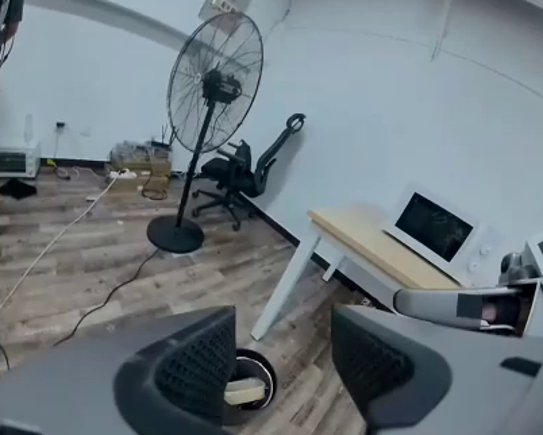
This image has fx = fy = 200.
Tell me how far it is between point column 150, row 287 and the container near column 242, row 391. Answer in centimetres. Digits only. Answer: 79
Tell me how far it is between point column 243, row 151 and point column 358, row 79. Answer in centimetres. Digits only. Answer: 142
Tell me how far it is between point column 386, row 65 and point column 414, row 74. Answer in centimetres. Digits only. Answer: 28
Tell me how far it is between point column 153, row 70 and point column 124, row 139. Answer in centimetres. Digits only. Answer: 80
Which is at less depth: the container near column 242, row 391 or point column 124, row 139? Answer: container near column 242, row 391
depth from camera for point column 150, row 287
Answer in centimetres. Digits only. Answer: 109
